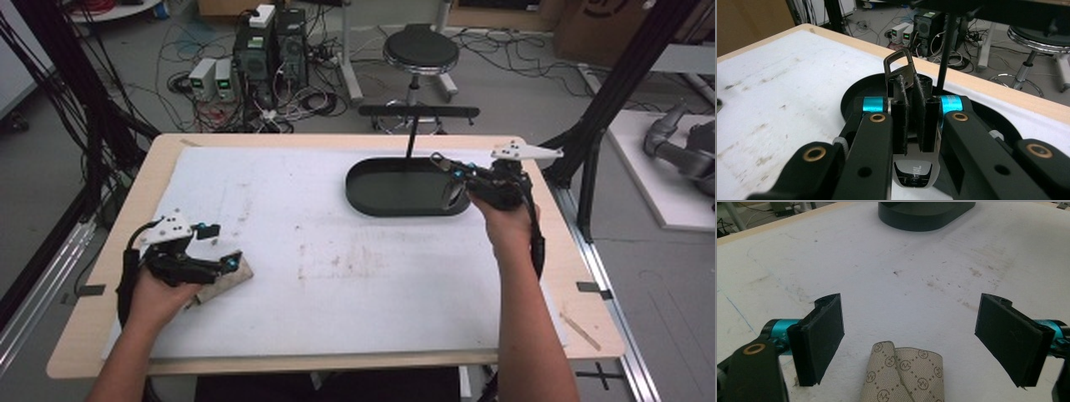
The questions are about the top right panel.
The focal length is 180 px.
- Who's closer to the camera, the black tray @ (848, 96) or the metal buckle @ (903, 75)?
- The metal buckle
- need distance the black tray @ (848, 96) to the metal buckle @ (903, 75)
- 24.7 centimetres
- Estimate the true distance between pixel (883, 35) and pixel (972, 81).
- 177.9 centimetres
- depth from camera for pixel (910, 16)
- 237.0 centimetres
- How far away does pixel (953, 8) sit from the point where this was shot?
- 20.1 centimetres
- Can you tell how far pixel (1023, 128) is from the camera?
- 30.4 centimetres
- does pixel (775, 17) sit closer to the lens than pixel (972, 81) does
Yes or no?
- No
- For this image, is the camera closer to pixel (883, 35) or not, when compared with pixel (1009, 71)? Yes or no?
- No
